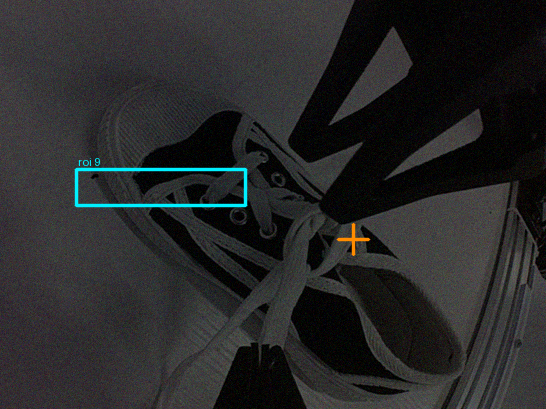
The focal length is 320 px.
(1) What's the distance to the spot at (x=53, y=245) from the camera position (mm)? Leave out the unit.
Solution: 150
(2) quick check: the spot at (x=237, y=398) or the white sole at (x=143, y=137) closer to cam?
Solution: spot at (x=237, y=398)
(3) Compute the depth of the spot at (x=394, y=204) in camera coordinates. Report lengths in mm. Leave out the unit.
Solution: 98
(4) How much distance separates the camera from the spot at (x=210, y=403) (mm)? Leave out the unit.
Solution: 161
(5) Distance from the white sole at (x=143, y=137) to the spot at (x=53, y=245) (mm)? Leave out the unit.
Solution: 81
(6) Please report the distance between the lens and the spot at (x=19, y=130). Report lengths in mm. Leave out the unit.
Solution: 156
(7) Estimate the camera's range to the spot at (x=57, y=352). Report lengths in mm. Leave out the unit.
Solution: 134
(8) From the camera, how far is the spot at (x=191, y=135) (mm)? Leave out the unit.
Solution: 165
